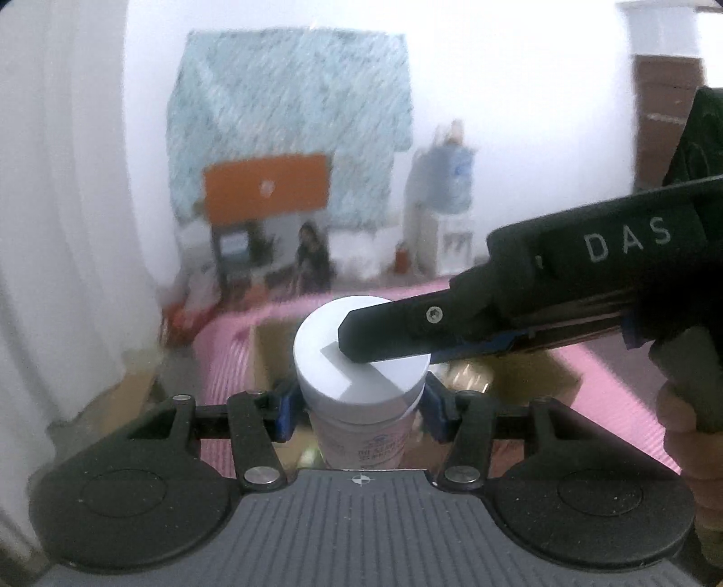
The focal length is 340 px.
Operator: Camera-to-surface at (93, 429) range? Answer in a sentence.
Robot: Looking through the camera, the surface at (93, 429) is about 82.8 cm away.
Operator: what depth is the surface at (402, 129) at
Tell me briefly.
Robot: The surface at (402, 129) is at a depth of 170.8 cm.
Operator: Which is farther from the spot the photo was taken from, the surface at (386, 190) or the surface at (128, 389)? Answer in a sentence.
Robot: Of the surface at (386, 190) and the surface at (128, 389), the camera is farther from the surface at (386, 190).
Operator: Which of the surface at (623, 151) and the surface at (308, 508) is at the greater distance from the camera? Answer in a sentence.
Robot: Of the surface at (623, 151) and the surface at (308, 508), the more remote from the camera is the surface at (623, 151).
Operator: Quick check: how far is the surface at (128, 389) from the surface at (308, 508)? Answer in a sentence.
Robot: Measured point to point, the surface at (128, 389) and the surface at (308, 508) are 104.8 cm apart.
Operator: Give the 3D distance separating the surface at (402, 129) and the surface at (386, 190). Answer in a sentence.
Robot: The actual distance between the surface at (402, 129) and the surface at (386, 190) is close to 36.5 cm.
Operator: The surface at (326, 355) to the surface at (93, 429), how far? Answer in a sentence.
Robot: The actual distance between the surface at (326, 355) and the surface at (93, 429) is close to 124.4 cm.
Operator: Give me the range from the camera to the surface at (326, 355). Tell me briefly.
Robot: The surface at (326, 355) is at a depth of 11.4 cm.
